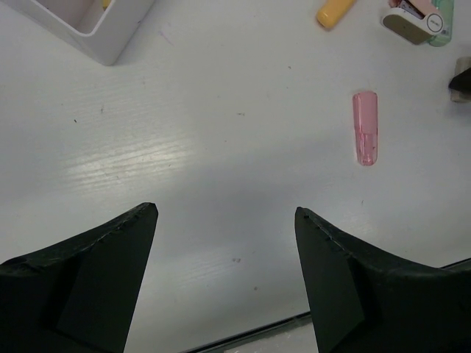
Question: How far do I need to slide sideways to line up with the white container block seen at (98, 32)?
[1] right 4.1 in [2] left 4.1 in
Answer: [2]

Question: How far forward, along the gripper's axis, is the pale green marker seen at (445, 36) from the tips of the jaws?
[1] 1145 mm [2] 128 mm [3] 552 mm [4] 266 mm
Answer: [4]

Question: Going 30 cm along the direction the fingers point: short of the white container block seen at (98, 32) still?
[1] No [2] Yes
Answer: [1]

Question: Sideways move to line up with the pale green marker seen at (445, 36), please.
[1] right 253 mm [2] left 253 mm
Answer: [1]

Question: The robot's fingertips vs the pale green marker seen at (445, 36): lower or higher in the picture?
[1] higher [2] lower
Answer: [2]

